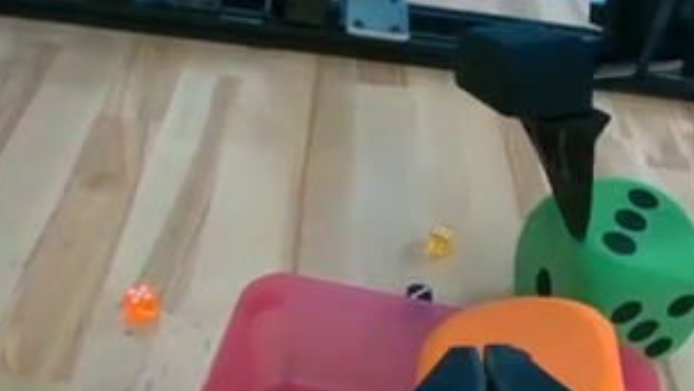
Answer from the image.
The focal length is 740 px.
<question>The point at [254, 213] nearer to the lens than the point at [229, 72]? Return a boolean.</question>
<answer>true</answer>
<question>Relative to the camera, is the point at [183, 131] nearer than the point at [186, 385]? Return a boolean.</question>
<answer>false</answer>
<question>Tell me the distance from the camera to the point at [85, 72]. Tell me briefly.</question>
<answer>0.563 m.</answer>
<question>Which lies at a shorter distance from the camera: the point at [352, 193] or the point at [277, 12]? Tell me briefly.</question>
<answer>The point at [352, 193] is the nearer one.</answer>
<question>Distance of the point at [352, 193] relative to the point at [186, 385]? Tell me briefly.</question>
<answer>The distance is about 0.175 m.</answer>
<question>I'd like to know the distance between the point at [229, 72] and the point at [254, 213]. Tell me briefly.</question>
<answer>Estimated: 0.161 m.</answer>
